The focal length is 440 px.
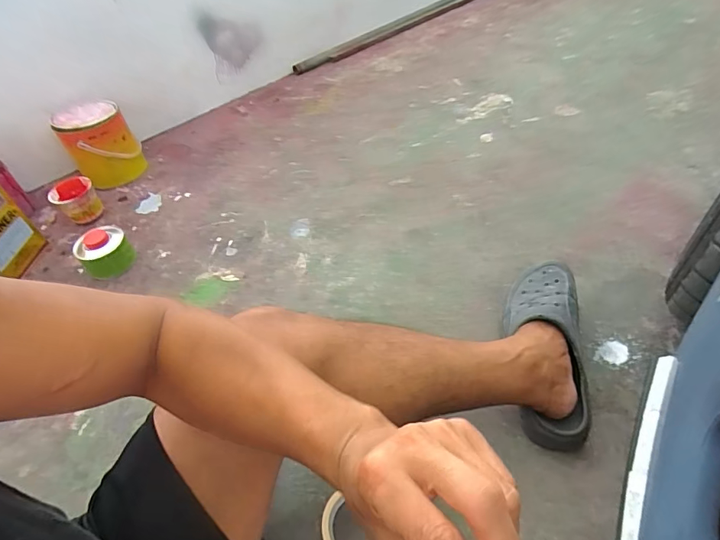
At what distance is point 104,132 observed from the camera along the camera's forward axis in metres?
1.06

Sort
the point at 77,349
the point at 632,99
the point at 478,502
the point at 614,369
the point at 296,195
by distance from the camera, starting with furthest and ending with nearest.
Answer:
the point at 632,99 > the point at 296,195 > the point at 614,369 > the point at 77,349 > the point at 478,502

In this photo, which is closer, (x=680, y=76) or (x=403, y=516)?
(x=403, y=516)

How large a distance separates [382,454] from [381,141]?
3.451 ft

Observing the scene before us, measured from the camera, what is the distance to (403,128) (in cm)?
120.6

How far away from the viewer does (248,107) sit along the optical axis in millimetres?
1374

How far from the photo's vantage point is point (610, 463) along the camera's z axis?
1.900 ft

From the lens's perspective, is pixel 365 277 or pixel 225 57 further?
pixel 225 57

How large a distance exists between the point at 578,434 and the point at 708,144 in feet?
2.81

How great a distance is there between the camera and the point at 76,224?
3.496 feet

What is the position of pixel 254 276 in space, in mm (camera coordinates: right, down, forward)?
(-210, 13, 878)

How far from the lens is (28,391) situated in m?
0.27

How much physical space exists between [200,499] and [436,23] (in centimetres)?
179.8

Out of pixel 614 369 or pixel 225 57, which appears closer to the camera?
pixel 614 369

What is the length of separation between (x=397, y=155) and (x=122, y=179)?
765 mm

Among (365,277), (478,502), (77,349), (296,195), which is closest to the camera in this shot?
(478,502)

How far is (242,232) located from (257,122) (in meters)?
0.48

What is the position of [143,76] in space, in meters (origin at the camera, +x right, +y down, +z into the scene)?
(-0.616, -0.549, 1.248)

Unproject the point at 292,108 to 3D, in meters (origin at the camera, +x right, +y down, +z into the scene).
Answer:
(-0.207, -0.492, 1.341)

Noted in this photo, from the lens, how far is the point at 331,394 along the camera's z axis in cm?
32.8

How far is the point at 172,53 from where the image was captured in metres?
1.27

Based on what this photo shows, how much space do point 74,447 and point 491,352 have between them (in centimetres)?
64.2

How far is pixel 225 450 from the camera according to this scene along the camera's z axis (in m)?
0.42
